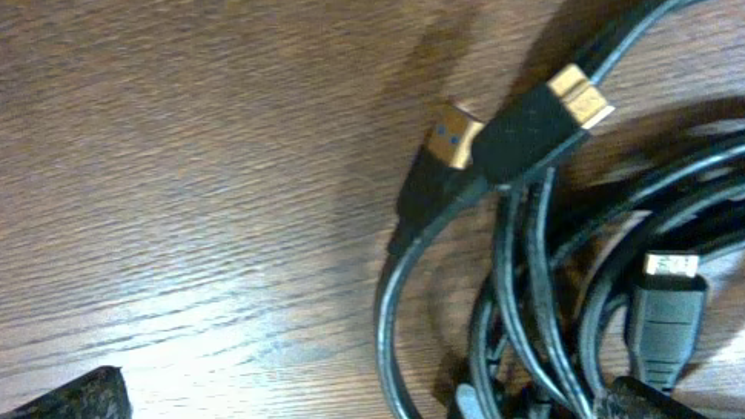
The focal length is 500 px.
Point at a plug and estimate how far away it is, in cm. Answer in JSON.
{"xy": [670, 286], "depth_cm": 11.3}
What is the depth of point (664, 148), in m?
0.12
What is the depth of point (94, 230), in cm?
15.3
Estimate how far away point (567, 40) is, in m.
0.12
